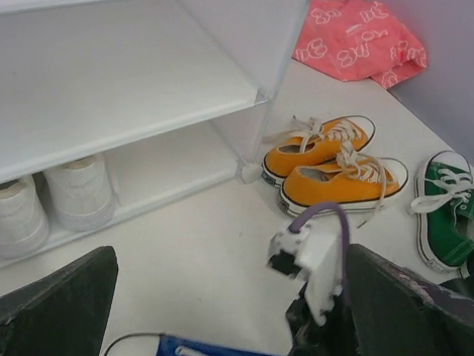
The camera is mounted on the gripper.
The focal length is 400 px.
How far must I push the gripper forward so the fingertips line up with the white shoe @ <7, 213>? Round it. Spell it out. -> Seventeen centimetres.
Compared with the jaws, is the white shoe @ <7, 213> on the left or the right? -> Left.
